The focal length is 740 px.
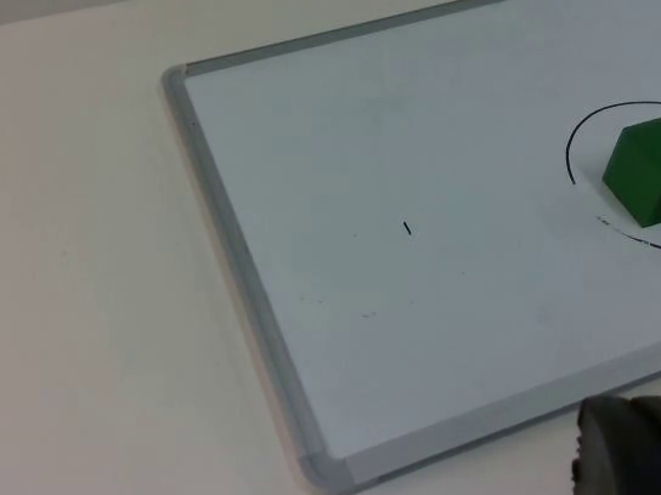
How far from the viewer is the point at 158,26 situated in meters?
0.678

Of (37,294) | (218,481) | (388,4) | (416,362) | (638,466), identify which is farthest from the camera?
(388,4)

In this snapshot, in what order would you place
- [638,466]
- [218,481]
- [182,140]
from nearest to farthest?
[638,466] < [218,481] < [182,140]

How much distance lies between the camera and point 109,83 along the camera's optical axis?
623mm

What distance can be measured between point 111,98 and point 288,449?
0.345m

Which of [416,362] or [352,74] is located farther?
[352,74]

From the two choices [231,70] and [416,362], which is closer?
[416,362]

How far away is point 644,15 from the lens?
2.190ft

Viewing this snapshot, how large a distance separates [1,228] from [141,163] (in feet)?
0.350

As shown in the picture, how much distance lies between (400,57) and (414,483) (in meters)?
0.374

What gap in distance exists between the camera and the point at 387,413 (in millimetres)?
417

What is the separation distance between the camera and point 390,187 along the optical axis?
0.533 metres

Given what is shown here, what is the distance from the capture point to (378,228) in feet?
1.664

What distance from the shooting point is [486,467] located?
39.8 centimetres

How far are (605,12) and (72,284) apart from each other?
1.673 feet

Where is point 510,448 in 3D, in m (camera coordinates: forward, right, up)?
(0.405, 0.098, -0.109)

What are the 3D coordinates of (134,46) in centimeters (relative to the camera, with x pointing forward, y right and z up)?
(65.7, -17.2, 17.6)

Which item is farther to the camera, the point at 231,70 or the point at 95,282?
the point at 231,70

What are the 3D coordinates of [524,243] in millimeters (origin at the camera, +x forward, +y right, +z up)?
(496, 129, 3)

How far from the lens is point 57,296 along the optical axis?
47.8cm

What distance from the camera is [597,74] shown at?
61.2cm

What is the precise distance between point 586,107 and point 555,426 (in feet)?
0.924

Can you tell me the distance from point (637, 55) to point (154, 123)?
403 millimetres
